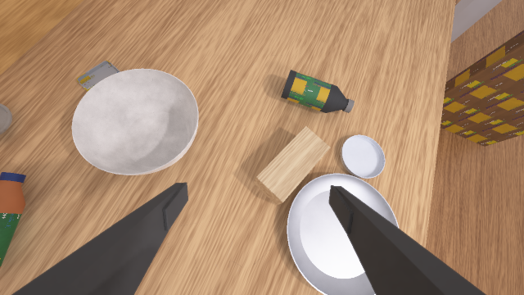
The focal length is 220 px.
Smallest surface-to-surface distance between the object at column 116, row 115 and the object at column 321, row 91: 193 mm
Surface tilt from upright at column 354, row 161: 90°
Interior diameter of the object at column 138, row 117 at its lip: 192 mm
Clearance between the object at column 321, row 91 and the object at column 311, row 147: 69 mm
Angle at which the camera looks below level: 69°
